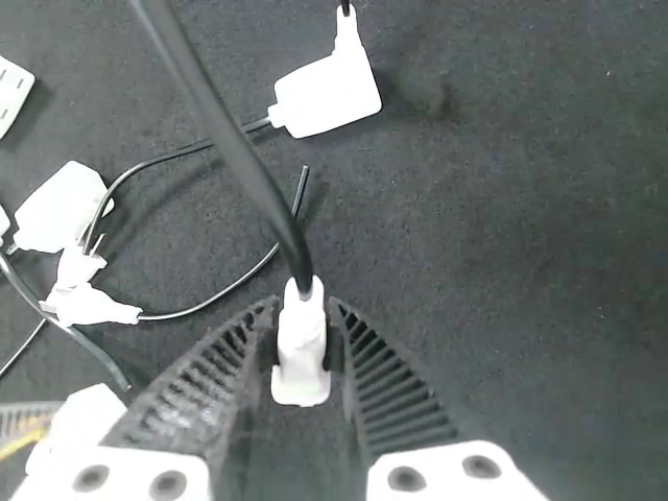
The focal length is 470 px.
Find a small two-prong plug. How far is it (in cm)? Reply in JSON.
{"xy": [301, 364], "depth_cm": 11.8}
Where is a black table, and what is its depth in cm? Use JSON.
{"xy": [521, 208], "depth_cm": 20.9}
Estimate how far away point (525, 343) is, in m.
0.20
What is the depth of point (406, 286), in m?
0.22
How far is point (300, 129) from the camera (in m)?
0.24
